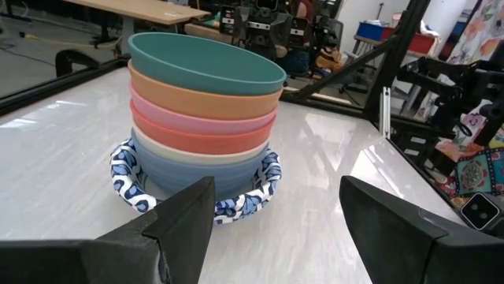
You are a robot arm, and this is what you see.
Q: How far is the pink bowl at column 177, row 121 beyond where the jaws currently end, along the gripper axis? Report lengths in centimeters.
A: Estimated 9.7 centimeters.
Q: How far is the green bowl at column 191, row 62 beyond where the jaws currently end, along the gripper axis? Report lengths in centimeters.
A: Estimated 20.0 centimeters.
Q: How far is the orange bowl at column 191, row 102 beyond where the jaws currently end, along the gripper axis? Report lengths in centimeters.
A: Estimated 9.4 centimeters.
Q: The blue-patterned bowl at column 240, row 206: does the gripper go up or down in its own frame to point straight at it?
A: You'd move down.
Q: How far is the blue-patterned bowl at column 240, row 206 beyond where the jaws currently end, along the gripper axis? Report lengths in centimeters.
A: Estimated 10.2 centimeters.
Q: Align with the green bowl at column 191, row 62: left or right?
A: That's left.
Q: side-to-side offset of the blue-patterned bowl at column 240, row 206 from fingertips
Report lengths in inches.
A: Something like 0.9 inches left.
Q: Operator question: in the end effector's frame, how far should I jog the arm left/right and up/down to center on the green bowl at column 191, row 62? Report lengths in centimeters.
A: It's 8.1 centimeters left and 4.4 centimeters up.
